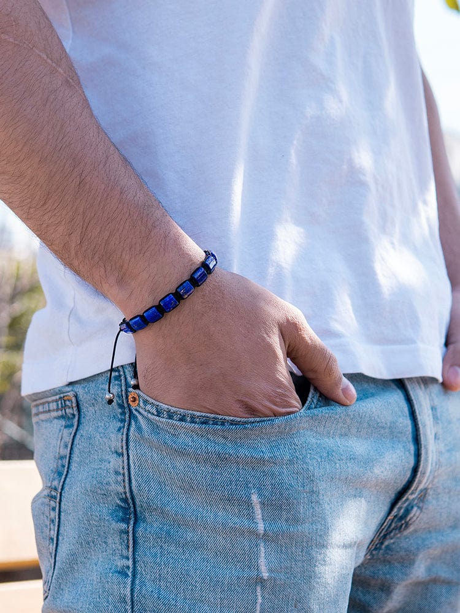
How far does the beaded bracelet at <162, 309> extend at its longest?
11.5 centimetres.
